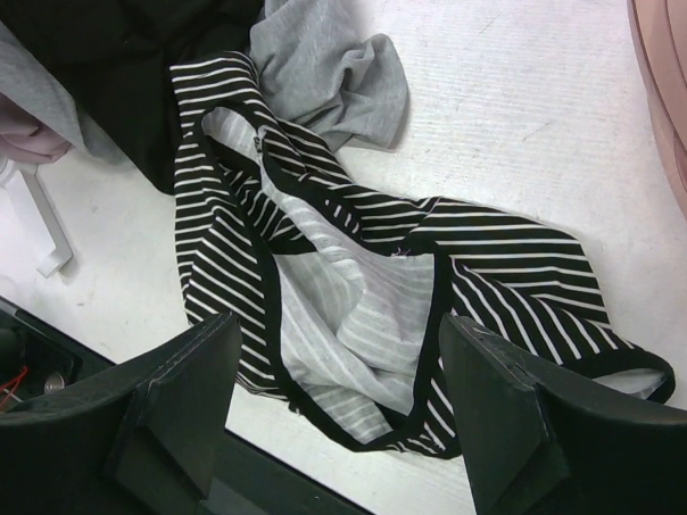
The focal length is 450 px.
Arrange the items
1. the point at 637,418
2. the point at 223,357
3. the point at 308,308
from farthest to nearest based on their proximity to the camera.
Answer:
the point at 308,308
the point at 223,357
the point at 637,418

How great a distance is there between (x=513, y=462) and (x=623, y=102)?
0.30 m

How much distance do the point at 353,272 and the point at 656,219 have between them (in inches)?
7.75

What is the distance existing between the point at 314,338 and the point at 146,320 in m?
0.25

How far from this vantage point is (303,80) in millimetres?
365

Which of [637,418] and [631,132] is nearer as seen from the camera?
[637,418]

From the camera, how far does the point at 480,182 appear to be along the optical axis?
32.9 centimetres

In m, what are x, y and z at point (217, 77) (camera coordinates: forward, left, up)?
(0.366, 0.103, 0.147)

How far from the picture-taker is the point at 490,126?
334 mm

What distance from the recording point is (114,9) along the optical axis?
0.37m

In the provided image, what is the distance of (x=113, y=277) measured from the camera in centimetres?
46.6

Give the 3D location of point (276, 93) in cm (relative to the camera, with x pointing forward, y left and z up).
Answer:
(38.2, 5.7, 14.0)

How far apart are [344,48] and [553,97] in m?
0.16

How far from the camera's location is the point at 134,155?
1.392 feet

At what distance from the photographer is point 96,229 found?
491 mm

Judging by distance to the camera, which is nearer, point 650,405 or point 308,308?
point 650,405

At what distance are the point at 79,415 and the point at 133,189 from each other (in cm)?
46.6

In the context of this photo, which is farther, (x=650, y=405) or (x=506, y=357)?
(x=506, y=357)

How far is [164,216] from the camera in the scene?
0.45 m

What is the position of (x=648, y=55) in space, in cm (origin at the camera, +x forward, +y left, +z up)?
(19.5, -13.4, 8.9)

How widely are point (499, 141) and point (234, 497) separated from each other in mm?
350

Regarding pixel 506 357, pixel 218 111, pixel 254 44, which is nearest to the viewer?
pixel 506 357

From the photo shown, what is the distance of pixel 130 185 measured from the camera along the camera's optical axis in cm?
48.1
